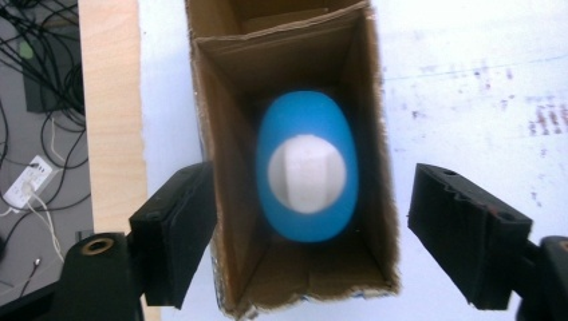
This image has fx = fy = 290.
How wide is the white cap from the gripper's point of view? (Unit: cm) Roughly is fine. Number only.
3
